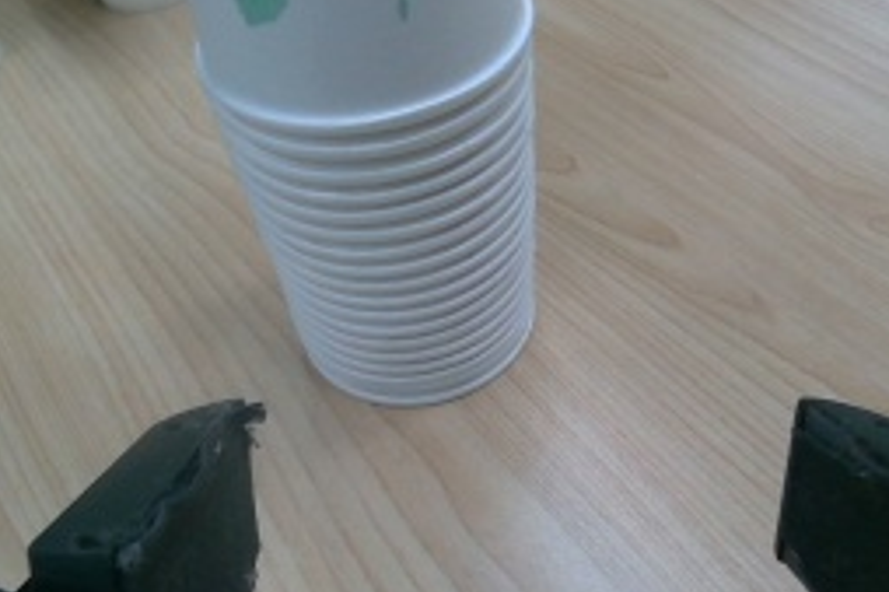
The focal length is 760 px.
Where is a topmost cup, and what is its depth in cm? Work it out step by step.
Position in the image: (327, 57)
Endpoints: (204, 59), (512, 59)
Size in pixels = 512 − 204 = 308 px
Actual size ≈ 5.9 cm
Distance = focal length × actual size / size in pixels = 760 × 5.9 / 308 = 14.6 cm
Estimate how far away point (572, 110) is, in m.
0.288
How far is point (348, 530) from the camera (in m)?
0.199
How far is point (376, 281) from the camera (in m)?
0.179
